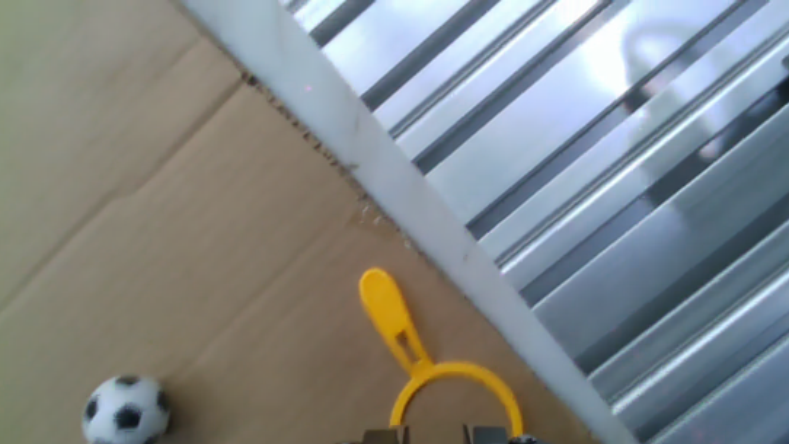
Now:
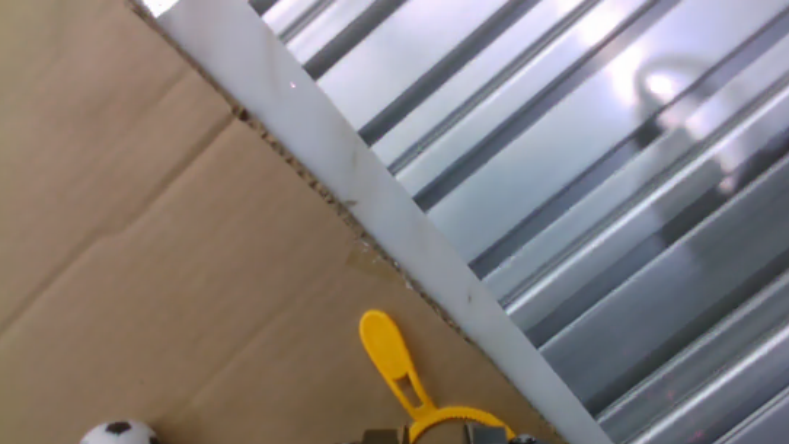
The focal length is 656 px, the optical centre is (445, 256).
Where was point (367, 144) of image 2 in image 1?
[369, 109]
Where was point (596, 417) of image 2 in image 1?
[586, 374]
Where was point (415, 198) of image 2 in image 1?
[414, 161]
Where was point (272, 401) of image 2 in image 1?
[276, 356]
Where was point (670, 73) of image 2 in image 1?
[657, 40]
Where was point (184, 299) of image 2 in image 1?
[191, 258]
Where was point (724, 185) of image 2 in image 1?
[709, 146]
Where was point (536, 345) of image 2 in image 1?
[529, 304]
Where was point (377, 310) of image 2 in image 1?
[377, 269]
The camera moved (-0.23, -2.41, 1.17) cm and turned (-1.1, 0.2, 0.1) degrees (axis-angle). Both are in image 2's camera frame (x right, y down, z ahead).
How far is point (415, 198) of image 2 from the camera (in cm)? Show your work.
In image 1: (414, 161)
Lens distortion: small
Without the rotation = (414, 161) rotated by (1.1, -0.2, -0.1) degrees = (411, 148)
Shift in y = 148 - 198 = -50 px
Pixels from centre = 148 - 256 = -108 px
Depth = (focal length · move down - pixels from centre · move ahead) / shift = (656 · (-2.41) - (-108) · 1.17) / (-50) = (-1580.96 - (-126.36)) / (-50) = -1454.6 / (-50) = 29.1 cm
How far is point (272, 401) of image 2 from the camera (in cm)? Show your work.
In image 1: (276, 356)
Lens distortion: small
Without the rotation = (276, 356) rotated by (1.1, -0.2, -0.1) degrees = (274, 344)
Shift in y = 344 - 401 = -57 px
Pixels from centre = 344 - 256 = 88 px
Depth = (focal length · move down - pixels from centre · move ahead) / shift = (656 · (-2.41) - 88 · 1.17) / (-57) = (-1580.96 - 102.96) / (-57) = -1683.92 / (-57) = 29.5 cm
